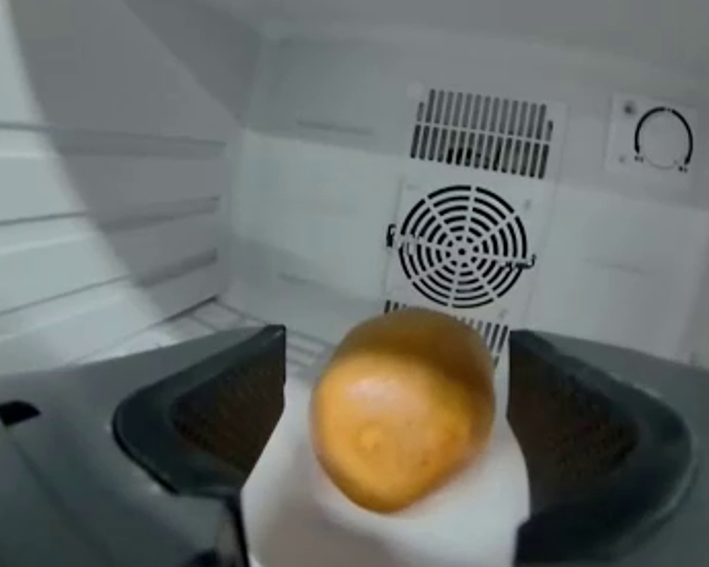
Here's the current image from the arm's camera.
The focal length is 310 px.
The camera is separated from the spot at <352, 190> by 20 centimeters.
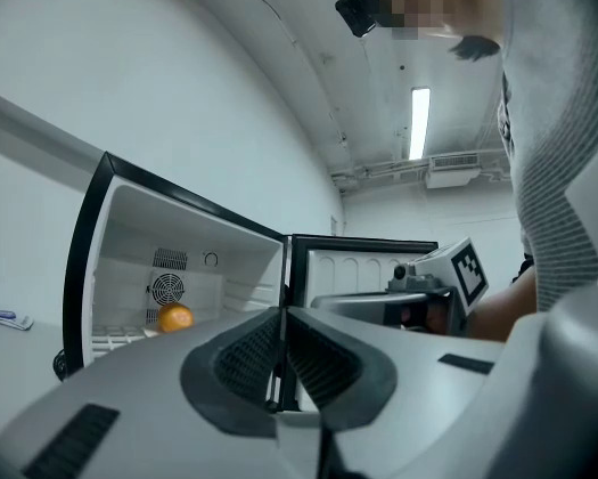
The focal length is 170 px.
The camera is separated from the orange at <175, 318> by 27 centimeters.
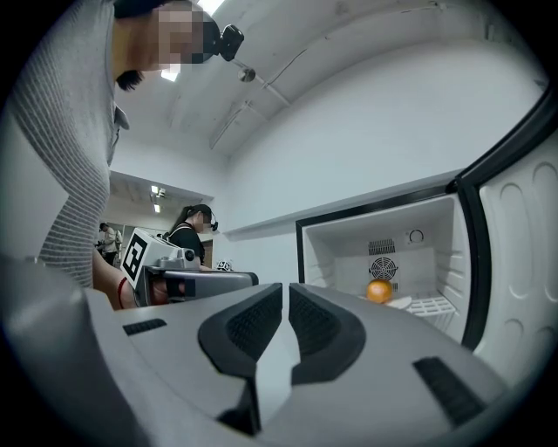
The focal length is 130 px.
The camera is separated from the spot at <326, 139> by 107 centimeters.
